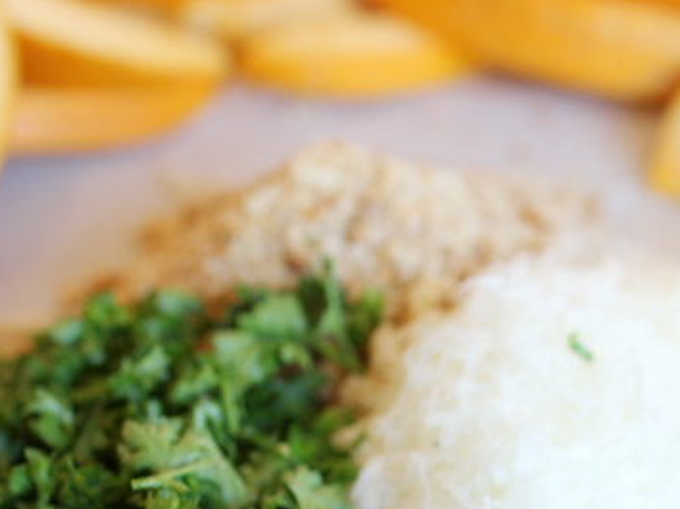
The distance separating the bread crumb at (352, 229) and the grated parmesan cheese at (638, 490) is roughly 3 in.
Point (77, 435) sits 10 in from the camera.
The estimated depth of the bread crumb at (352, 229) from the camera is 11 in.
The grated parmesan cheese at (638, 490) has a depth from the camera of 10 in.
The straight-line distance between point (667, 410) and point (77, 435) is 4 in.
